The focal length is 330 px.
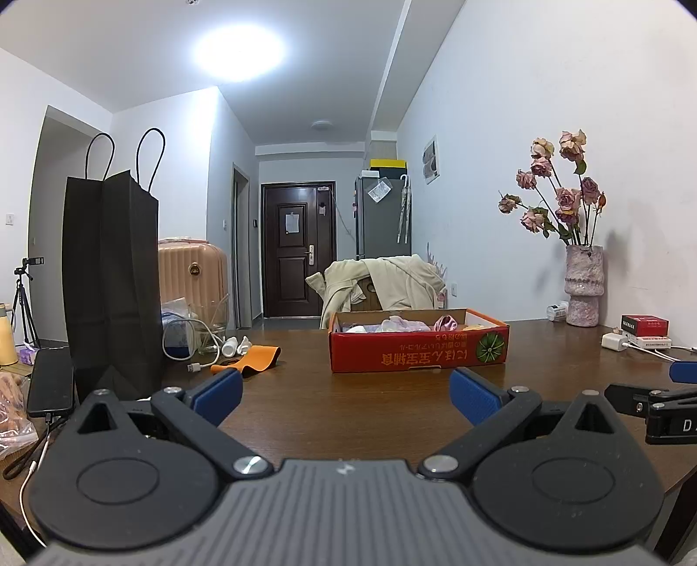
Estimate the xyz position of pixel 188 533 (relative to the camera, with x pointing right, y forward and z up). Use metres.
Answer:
(-0.026, 0.037, -0.039)

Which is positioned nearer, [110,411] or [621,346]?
[110,411]

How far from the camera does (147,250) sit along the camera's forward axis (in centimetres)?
46.0

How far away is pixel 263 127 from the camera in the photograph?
382.7cm

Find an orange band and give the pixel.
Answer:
[252, 359]

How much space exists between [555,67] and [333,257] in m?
4.32

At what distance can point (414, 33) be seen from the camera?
174.2 centimetres

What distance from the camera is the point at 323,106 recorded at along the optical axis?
3.34 metres

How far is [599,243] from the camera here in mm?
778

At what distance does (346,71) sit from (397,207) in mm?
1488

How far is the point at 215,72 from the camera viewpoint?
7.647 ft

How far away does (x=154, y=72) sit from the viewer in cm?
207.3

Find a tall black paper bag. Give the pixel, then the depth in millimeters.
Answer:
[111,279], 349 millimeters

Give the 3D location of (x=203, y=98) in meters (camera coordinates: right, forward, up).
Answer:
(-1.433, 2.591, 1.910)

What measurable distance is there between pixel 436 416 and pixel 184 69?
10.542 feet

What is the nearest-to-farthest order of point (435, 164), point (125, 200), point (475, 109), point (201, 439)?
point (201, 439), point (125, 200), point (475, 109), point (435, 164)

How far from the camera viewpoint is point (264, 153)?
4539 mm

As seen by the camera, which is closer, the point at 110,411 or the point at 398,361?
the point at 110,411

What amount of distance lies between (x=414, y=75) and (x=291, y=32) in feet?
3.69
